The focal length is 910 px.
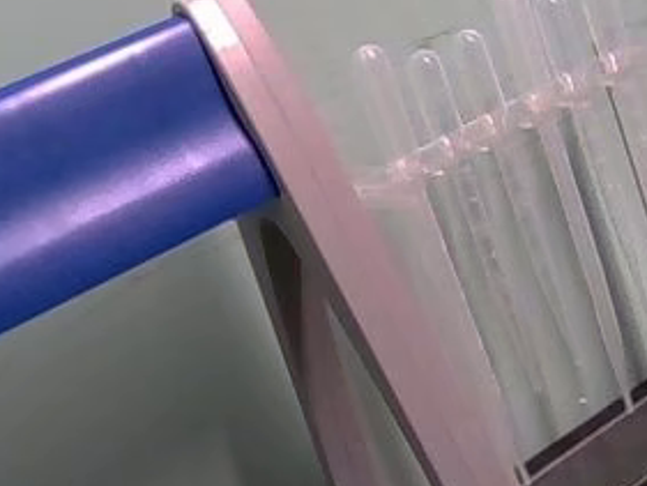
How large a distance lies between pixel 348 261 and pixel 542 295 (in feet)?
0.838

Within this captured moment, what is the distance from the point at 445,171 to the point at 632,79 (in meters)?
0.143

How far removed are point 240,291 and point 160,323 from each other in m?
0.047

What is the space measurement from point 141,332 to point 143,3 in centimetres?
16.6

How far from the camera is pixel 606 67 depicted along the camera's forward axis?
21.62 inches

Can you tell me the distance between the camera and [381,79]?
0.506 meters

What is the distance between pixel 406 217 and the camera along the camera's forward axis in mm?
486

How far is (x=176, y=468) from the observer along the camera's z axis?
0.469 m

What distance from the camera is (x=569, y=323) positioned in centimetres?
54.5

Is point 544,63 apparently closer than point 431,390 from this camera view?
No

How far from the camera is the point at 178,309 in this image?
460mm

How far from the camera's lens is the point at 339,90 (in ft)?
1.656

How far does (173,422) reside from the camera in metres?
0.465

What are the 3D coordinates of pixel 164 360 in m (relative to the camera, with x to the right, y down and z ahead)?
(-0.081, 0.060, 0.459)

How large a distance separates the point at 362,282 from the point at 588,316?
278mm

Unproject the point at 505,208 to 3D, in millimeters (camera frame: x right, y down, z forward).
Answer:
(104, -20, 526)

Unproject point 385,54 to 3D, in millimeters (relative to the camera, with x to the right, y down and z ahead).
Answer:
(35, -106, 513)

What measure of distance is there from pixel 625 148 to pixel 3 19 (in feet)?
1.189

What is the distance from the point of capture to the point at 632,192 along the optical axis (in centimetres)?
56.2
